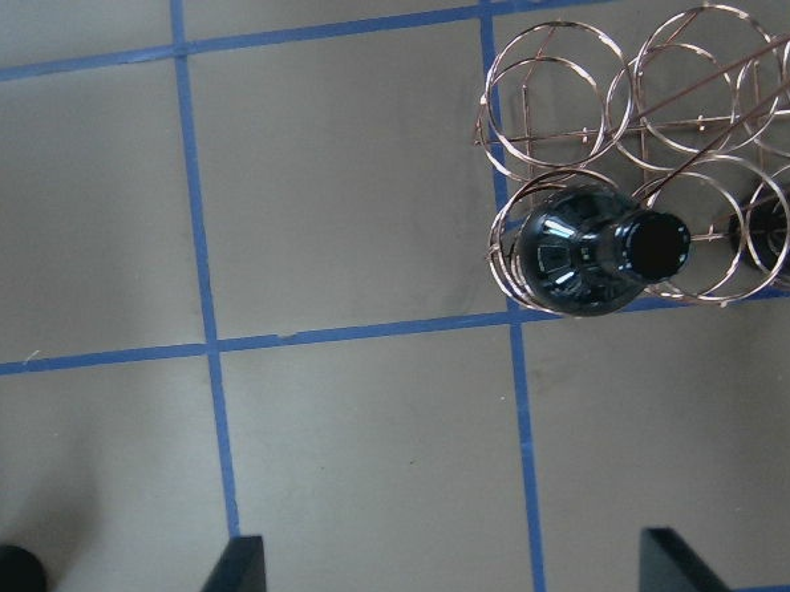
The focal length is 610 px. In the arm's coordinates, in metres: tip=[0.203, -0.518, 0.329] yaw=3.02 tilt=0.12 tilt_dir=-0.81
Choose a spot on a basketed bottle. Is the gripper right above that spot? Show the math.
Basketed bottle: at (592, 254)
Going straight down, the gripper lands at: (458, 385)
Gap right in the picture ≈ 0.063 m
Gap up in the picture ≈ 0.085 m
Picture right, in the arm's axes = (cos(yaw), sin(yaw)) = (cos(3.02), sin(3.02)) = (-0.993, 0.121)
Picture up, in the arm's axes = (-sin(yaw), cos(yaw)) = (-0.121, -0.993)
Move = gap right · picture right + gap up · picture up = 0.063 · (-0.993, 0.121) + 0.085 · (-0.121, -0.993) = (-0.073, -0.077) m
Goal = tip + move = (0.203, -0.518) + (-0.073, -0.077) = (0.130, -0.595) m
Length of the move = √((-0.073)² + (-0.077)²) = 0.106 m
Lined up (within 0.02 m)? 0.106 ≥ 0.02, so no
